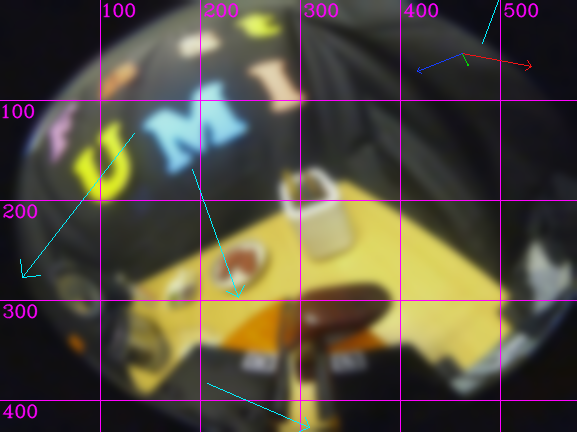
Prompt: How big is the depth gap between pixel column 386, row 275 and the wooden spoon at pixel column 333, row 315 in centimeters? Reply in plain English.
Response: Pixel column 386, row 275 is farther from the camera than the wooden spoon at pixel column 333, row 315 by 27.8 centimetres.

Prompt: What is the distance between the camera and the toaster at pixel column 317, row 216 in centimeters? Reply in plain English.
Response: The toaster at pixel column 317, row 216 has a depth from the camera of 36.1 centimetres.

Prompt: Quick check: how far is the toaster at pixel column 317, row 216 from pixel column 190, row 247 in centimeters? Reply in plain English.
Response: The distance separating the toaster at pixel column 317, row 216 and pixel column 190, row 247 is roughly 66.5 centimetres.

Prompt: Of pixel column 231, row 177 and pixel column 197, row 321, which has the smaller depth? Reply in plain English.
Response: When pixel column 231, row 177 and pixel column 197, row 321 are compared by distance to the camera, the closer is pixel column 197, row 321.

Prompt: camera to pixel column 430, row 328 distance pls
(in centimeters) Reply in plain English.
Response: Pixel column 430, row 328 has a depth from the camera of 19.6 centimetres.

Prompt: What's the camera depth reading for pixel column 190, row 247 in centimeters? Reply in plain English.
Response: The range from the camera to pixel column 190, row 247 is 77.7 centimetres.

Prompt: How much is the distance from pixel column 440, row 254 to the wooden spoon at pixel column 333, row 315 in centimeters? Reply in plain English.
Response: The wooden spoon at pixel column 333, row 315 lies at a distance from pixel column 440, row 254 of about 39.4 centimetres.

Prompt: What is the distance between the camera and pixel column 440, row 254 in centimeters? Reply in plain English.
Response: The depth of pixel column 440, row 254 is 30.4 centimetres.

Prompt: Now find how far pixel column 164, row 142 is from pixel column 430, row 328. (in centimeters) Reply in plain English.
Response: Taking depth into account, pixel column 430, row 328 and pixel column 164, row 142 are 95.4 centimetres apart.

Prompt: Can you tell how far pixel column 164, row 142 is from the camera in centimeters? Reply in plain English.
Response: From the lens, pixel column 164, row 142 is about 56.3 centimetres away.

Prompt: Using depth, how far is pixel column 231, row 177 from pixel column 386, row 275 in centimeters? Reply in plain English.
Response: Pixel column 386, row 275 lies at a distance from pixel column 231, row 177 of about 63.8 centimetres.

